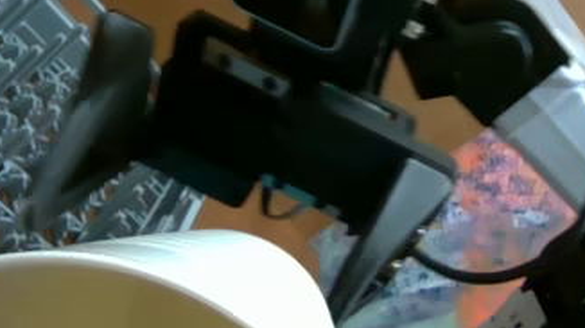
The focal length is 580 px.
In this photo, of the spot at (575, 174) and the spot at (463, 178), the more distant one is the spot at (463, 178).
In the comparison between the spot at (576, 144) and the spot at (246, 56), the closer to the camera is the spot at (246, 56).
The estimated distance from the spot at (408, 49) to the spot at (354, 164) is 85 millimetres.
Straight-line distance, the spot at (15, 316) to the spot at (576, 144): 310 millimetres.
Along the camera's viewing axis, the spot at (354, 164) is 225 millimetres out.
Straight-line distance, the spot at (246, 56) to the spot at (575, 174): 222 millimetres.
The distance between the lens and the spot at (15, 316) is 104 millimetres.
